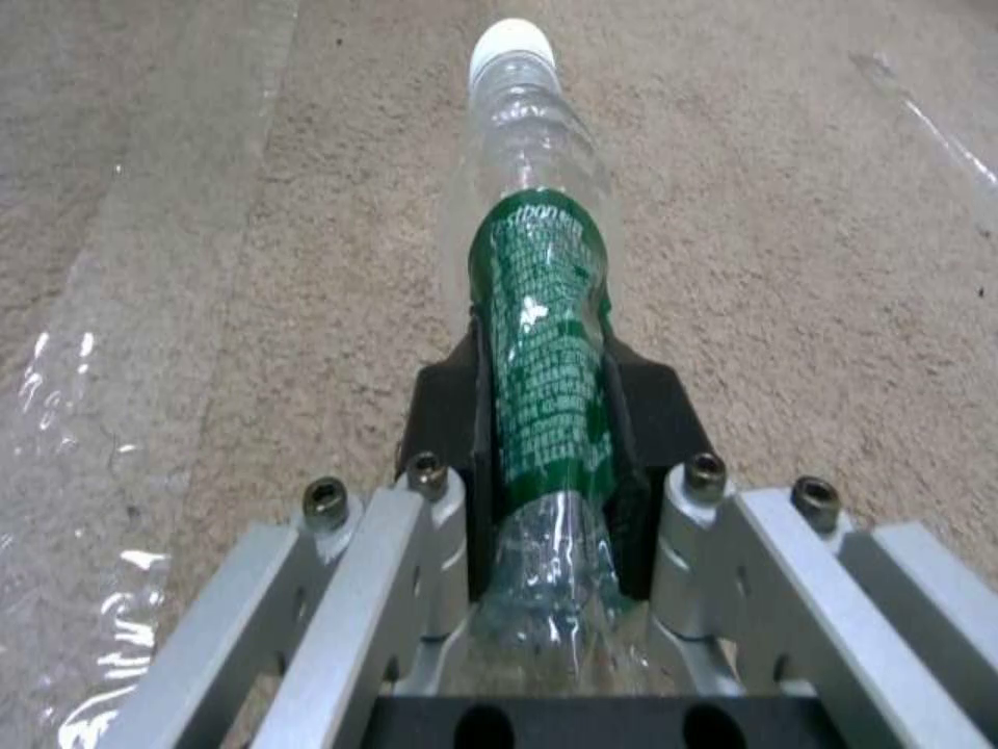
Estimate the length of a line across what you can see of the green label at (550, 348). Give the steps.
Physical size ≈ 2.4 cm
Edges: (492, 354), (602, 344)
Size in pixels = sqrt((602 - 492)^2 + (354 - 344)^2) = 110 px
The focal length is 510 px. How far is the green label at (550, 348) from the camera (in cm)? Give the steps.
Distance = focal length * physical size / size in pixels = 510 * 2.4 / 110 = 11.1 cm
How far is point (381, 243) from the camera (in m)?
0.205
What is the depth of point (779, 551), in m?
0.064
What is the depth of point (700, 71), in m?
0.323
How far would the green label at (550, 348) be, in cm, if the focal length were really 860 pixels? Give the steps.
Distance = focal length * physical size / size in pixels = 860 * 2.4 / 110 = 18.8 cm
